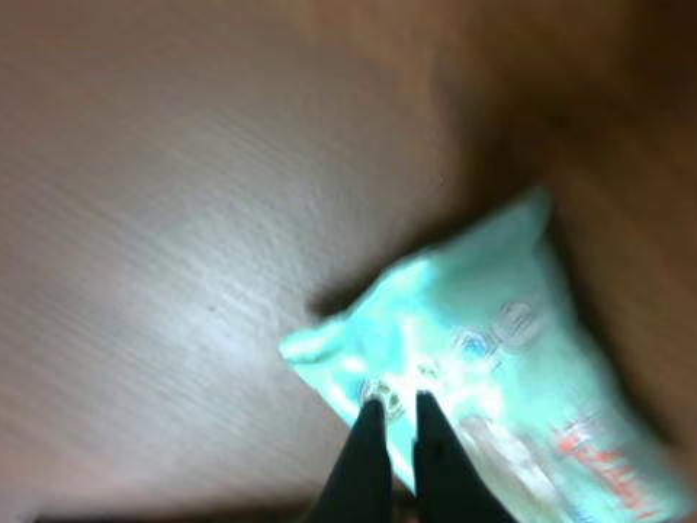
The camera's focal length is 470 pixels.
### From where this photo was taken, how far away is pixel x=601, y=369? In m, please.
Approx. 0.148 m.

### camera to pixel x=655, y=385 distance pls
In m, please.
Approx. 0.151 m.

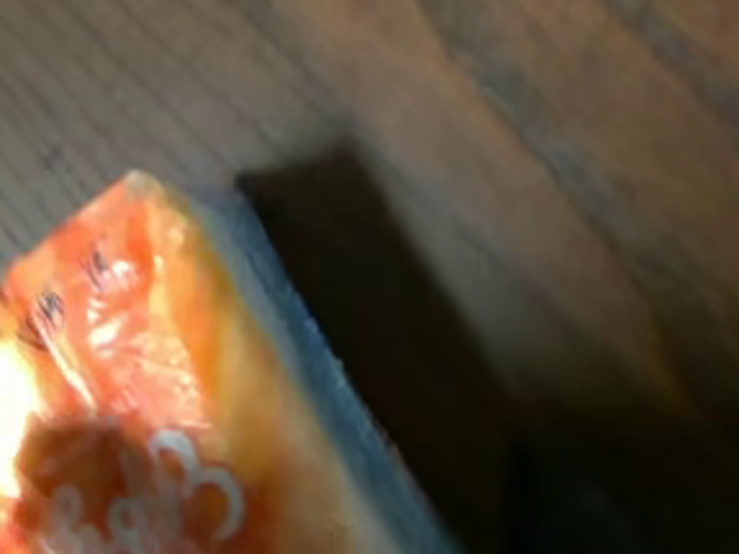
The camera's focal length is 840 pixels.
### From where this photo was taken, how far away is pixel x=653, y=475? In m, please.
Approx. 0.102 m.

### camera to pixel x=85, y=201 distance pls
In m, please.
Approx. 0.121 m.

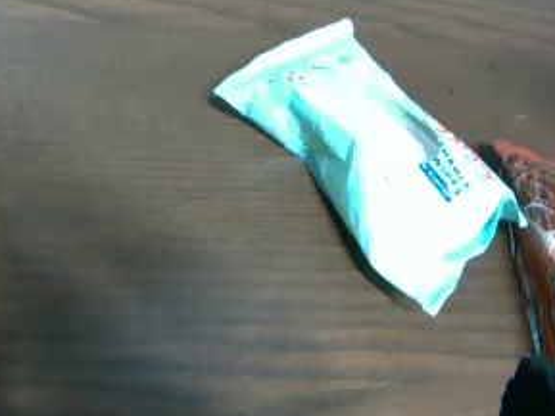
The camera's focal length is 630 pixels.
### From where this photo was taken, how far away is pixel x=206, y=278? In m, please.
Approx. 0.228 m.

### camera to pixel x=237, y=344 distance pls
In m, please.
Approx. 0.219 m.

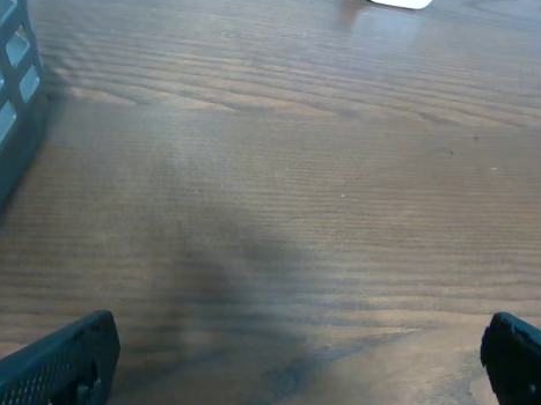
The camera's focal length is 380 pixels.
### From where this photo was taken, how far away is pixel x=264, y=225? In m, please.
Approx. 0.243 m.

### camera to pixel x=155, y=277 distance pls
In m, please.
Approx. 0.214 m.

